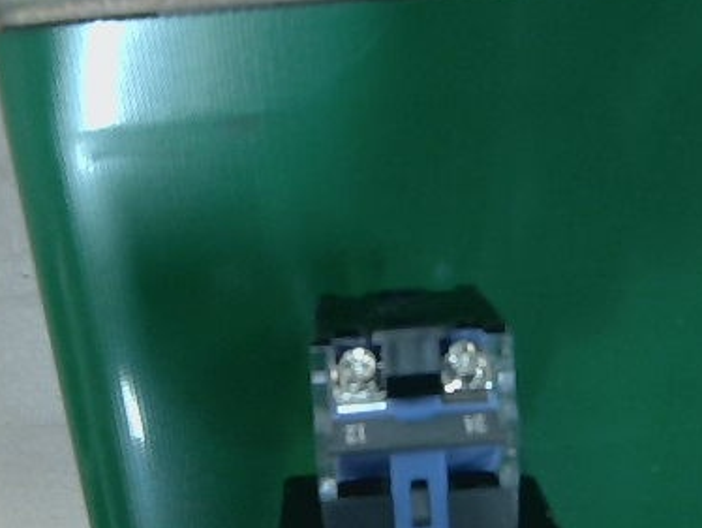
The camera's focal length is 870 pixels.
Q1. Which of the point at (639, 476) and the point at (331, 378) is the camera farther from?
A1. Probably the point at (639, 476).

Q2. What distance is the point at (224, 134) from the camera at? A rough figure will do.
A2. 15 centimetres or so.

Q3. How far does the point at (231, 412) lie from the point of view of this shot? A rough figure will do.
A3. Estimated at 17 centimetres.

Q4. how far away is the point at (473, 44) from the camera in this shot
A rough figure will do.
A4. It's about 15 centimetres away.

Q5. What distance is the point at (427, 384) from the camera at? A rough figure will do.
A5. Its depth is about 13 centimetres.

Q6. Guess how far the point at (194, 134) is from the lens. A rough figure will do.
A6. Roughly 15 centimetres from the viewpoint.

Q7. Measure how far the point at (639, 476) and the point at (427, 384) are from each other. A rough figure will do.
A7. About 8 centimetres apart.

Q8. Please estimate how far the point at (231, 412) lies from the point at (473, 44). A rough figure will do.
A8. I'd say 8 centimetres.

